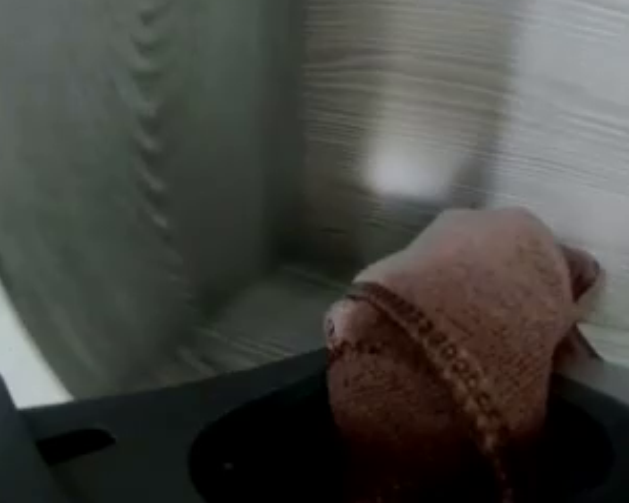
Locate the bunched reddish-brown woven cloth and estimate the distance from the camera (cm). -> (453, 390), 6.7 centimeters
